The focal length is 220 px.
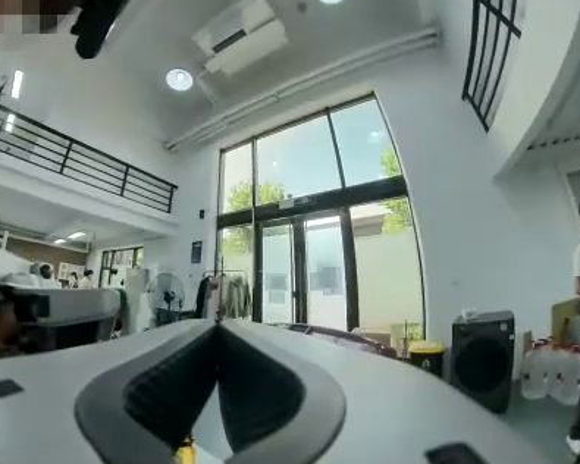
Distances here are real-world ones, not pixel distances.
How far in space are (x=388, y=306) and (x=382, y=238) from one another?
0.932 m

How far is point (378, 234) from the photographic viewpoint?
10.861 ft

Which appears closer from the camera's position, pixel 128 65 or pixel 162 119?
pixel 128 65

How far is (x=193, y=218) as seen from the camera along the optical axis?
14.457 feet

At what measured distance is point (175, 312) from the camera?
145.30 inches

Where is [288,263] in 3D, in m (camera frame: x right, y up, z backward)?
(-0.015, -0.524, -3.730)

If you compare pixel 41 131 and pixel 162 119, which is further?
pixel 162 119

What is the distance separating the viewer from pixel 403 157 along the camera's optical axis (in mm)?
3119

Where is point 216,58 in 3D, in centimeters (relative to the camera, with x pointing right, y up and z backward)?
(-112.9, 312.9, -311.5)

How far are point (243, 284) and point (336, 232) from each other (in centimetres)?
169.9

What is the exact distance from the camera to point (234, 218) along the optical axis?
430.6 centimetres

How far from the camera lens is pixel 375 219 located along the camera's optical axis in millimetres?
3365

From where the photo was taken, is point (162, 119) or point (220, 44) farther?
point (162, 119)

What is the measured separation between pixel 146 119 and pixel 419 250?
6059mm

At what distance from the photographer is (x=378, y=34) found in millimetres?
3244

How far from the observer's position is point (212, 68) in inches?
130.85

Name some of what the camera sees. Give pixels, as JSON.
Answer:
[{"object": "yellow bottle", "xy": [184, 463]}]

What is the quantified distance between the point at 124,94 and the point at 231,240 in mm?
4261
